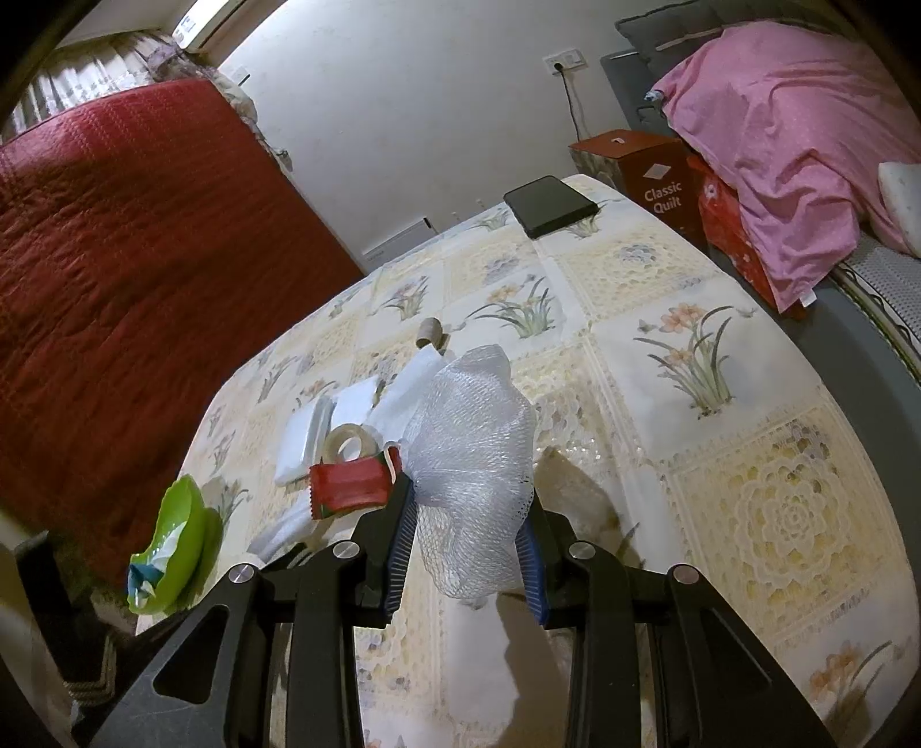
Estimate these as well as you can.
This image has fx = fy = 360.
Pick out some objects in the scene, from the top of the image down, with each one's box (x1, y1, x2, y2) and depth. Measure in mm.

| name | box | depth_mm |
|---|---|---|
| black tablet | [504, 175, 600, 239] | 342 |
| beige tape roll | [416, 317, 443, 350] | 270 |
| white folded packet | [363, 344, 448, 448] | 237 |
| white folded packet | [273, 395, 334, 486] | 263 |
| beige tape roll | [322, 423, 378, 464] | 232 |
| red snack packet | [309, 446, 401, 520] | 201 |
| green plastic bowl | [128, 475, 207, 615] | 327 |
| white folded packet | [247, 488, 317, 563] | 207 |

